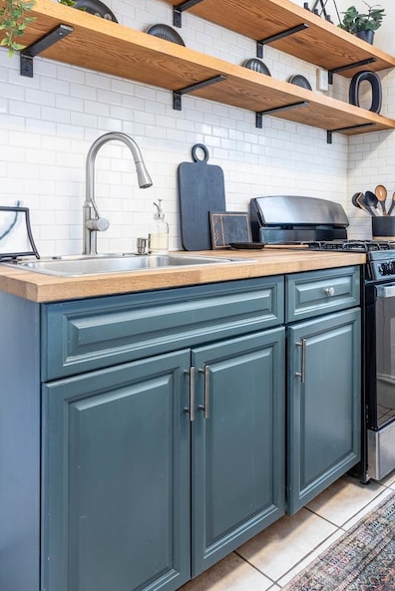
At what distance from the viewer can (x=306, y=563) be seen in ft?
5.41

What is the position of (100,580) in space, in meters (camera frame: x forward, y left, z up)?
(1.24, 0.22, -0.65)

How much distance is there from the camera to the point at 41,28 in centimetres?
144

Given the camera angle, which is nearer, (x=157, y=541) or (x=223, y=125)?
(x=157, y=541)

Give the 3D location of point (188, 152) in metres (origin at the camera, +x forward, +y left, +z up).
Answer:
(2.18, 0.05, 0.67)

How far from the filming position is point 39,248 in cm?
173

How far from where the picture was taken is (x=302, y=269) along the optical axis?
64.7 inches

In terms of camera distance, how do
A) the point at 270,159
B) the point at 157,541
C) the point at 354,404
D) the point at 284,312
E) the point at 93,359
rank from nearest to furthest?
the point at 93,359 → the point at 157,541 → the point at 284,312 → the point at 354,404 → the point at 270,159

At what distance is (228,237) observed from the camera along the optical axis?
7.49 feet

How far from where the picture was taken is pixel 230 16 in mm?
2113

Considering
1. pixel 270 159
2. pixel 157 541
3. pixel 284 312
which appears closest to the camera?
pixel 157 541

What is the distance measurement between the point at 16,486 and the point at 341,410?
1.20 m

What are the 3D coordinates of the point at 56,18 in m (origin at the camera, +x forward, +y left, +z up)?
(1.36, 0.43, 0.83)

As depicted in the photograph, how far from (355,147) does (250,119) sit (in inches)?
38.8

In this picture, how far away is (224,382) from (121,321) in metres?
0.43

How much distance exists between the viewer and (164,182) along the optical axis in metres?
2.10

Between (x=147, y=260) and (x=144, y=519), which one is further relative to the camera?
(x=147, y=260)

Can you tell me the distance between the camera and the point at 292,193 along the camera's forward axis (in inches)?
107

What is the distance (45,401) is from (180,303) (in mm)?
407

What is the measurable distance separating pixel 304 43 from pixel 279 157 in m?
0.64

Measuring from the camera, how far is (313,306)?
1.73m

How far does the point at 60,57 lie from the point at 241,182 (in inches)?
43.0
